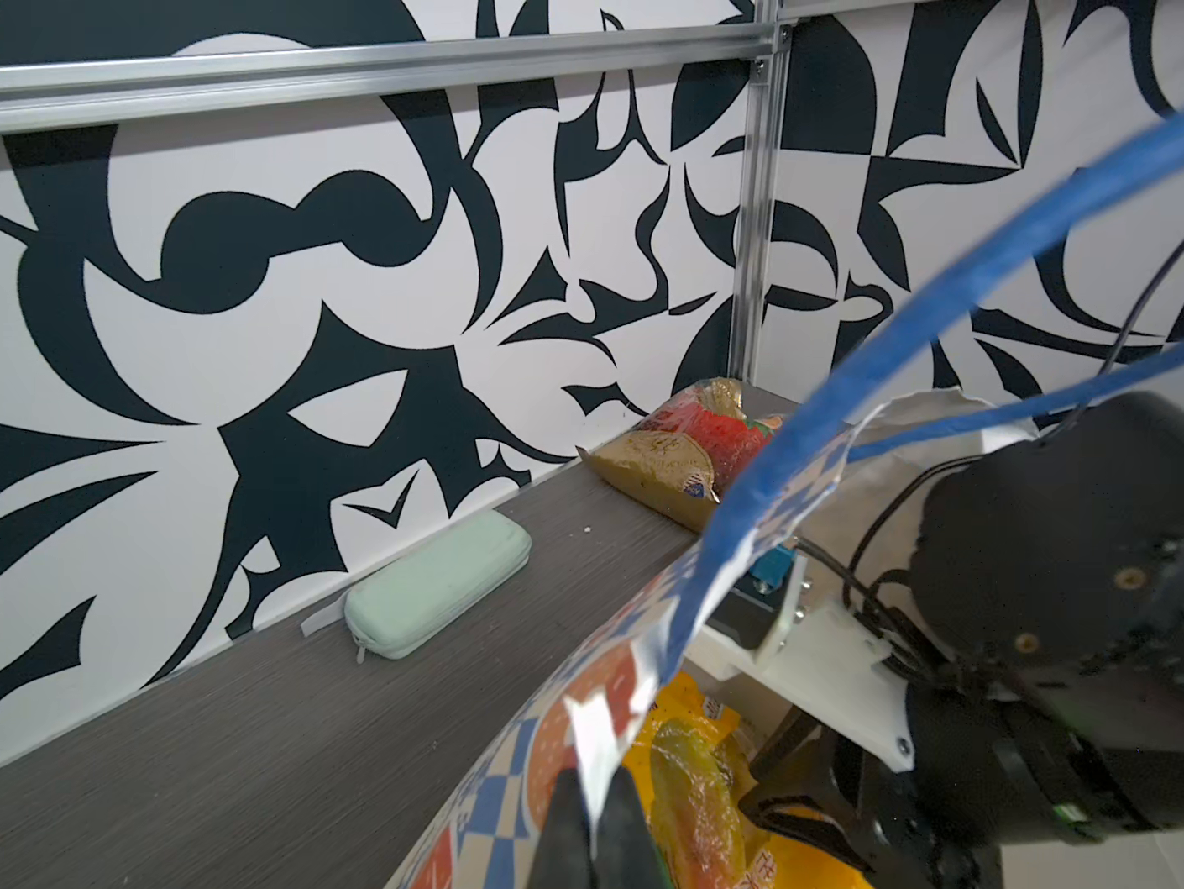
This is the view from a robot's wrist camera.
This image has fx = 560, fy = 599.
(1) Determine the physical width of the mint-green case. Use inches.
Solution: A grasp on the mint-green case requires a jaw opening of about 2.9 inches.
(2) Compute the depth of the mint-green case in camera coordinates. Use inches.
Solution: The distance between the lens and the mint-green case is 20.0 inches.
